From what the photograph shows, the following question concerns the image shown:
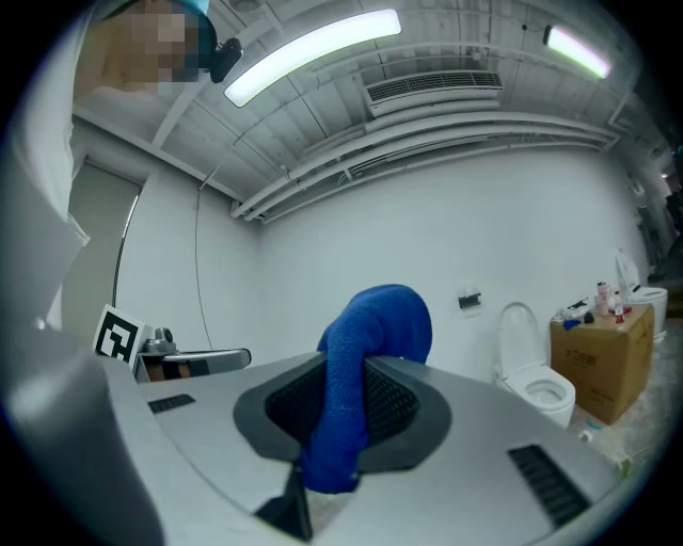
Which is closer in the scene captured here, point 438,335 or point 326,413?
point 326,413

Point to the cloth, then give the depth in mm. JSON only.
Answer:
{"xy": [367, 351], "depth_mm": 98}

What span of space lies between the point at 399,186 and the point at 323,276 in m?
1.217

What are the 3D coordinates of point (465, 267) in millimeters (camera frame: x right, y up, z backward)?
(1025, 54, -1167)

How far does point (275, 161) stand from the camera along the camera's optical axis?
1484mm

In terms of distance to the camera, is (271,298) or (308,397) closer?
(308,397)

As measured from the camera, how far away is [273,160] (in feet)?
4.801

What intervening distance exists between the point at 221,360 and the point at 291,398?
15.5 centimetres

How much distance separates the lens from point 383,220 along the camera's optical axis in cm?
148.5

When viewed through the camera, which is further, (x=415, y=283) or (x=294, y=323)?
(x=294, y=323)

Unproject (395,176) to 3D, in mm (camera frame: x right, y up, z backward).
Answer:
(537, 1025, -1500)

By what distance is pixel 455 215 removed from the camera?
1.244m

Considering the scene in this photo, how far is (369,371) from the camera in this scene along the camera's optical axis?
8.8 centimetres

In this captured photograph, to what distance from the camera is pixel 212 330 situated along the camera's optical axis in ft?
4.103

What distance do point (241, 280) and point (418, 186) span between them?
2191mm

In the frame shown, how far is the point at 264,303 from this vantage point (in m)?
1.872

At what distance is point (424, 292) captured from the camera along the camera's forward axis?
1272 millimetres

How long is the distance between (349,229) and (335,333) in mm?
1577
